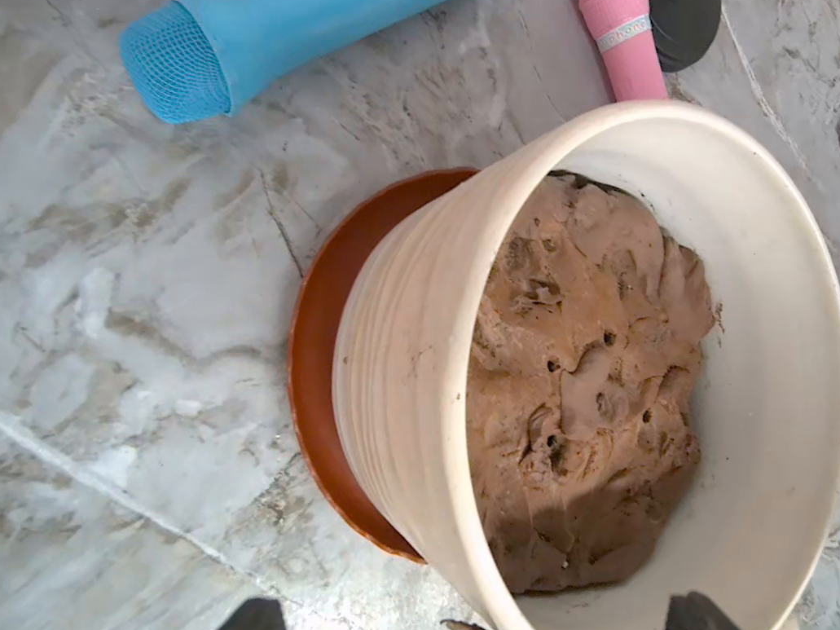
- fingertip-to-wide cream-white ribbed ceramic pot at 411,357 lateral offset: 2 centimeters to the left
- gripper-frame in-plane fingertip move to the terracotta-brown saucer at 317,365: 9 centimeters to the left; 7 centimeters down
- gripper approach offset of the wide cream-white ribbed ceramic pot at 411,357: 9 centimeters
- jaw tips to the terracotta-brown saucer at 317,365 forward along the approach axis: 19 centimeters
